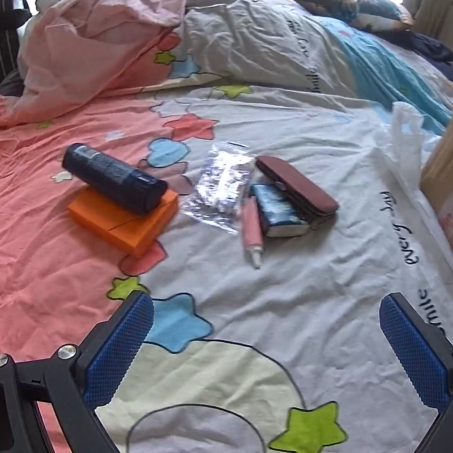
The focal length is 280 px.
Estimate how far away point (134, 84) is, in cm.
42.9
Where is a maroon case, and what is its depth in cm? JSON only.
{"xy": [297, 189], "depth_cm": 28.8}
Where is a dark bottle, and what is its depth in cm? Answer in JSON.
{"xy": [113, 178], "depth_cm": 23.2}
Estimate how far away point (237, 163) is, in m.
0.333
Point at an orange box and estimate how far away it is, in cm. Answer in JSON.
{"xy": [125, 220], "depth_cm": 23.8}
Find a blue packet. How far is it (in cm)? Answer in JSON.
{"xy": [277, 211], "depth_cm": 27.8}
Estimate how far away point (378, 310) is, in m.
0.249
